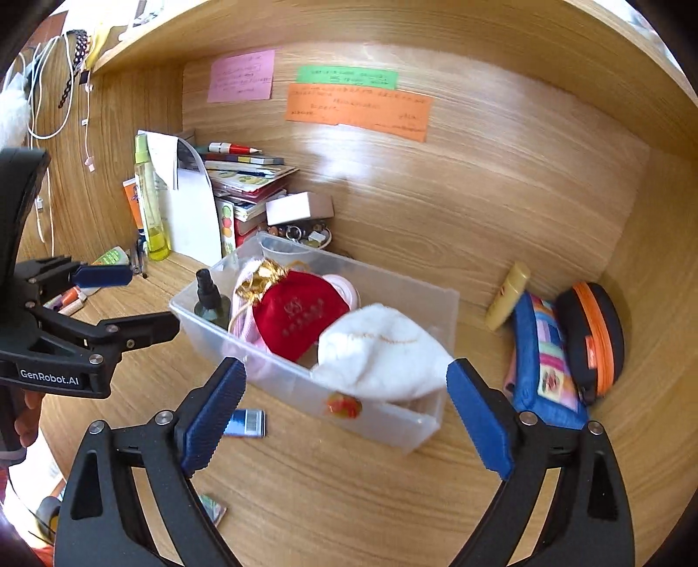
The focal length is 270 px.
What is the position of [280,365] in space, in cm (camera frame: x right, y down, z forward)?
(-4.7, 5.6, 19.0)

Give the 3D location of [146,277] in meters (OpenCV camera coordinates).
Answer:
(-0.318, -0.020, 0.348)

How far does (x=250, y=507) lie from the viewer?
15.4cm

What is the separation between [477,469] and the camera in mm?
193

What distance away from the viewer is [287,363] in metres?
0.19

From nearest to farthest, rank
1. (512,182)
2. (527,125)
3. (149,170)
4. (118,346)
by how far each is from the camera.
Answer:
1. (118,346)
2. (527,125)
3. (512,182)
4. (149,170)

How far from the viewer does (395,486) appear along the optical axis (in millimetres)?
184

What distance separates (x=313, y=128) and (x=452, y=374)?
36.9 centimetres

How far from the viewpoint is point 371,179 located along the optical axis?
352mm

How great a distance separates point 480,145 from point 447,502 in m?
0.39

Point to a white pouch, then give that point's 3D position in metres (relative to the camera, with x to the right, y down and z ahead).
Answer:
(384,353), at (0.029, 0.046, 0.188)

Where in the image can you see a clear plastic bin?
(392, 418)

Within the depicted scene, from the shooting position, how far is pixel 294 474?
185 mm

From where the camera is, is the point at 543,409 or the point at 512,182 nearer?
the point at 543,409

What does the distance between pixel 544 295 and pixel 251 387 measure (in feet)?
1.35

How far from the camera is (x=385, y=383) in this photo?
0.17 metres

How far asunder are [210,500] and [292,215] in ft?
1.11

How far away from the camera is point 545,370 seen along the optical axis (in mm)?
215

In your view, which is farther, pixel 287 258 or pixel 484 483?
pixel 287 258
